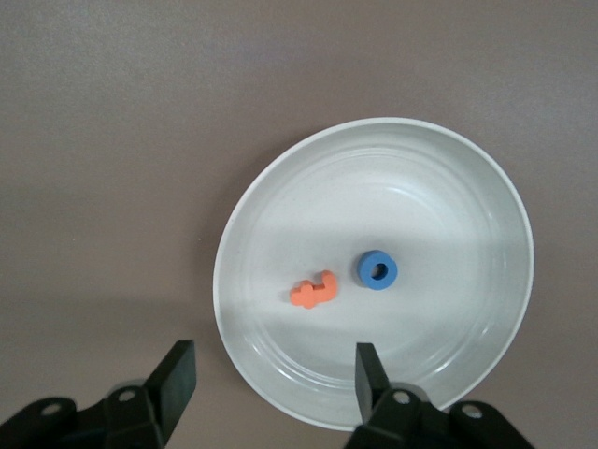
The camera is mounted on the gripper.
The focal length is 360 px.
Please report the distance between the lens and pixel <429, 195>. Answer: 0.23 meters
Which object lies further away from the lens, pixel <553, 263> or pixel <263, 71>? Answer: Pixel <553, 263>
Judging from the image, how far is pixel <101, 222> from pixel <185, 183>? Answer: 0.06 meters
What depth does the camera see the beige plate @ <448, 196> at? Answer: 0.23 meters
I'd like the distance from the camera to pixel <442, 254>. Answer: 0.24 meters
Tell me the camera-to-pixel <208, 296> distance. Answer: 0.23 meters
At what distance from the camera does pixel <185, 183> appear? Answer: 0.22 meters
